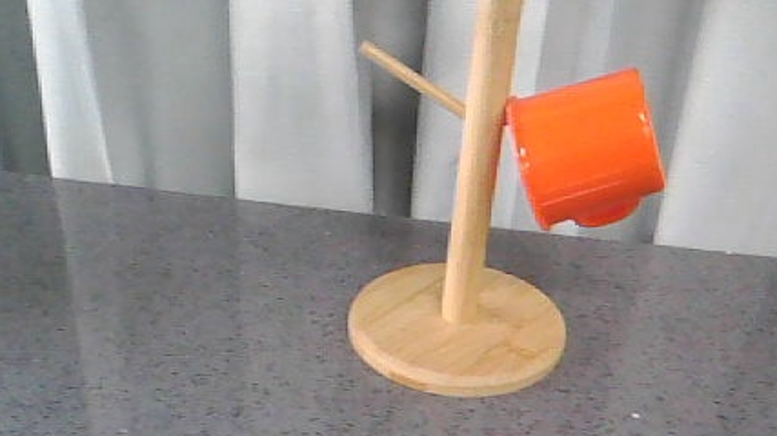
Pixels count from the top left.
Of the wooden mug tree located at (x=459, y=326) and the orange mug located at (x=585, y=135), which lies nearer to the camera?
the orange mug
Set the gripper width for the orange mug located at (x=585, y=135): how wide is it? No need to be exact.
7 centimeters
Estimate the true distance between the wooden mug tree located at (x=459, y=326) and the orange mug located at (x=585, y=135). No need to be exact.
14 centimeters
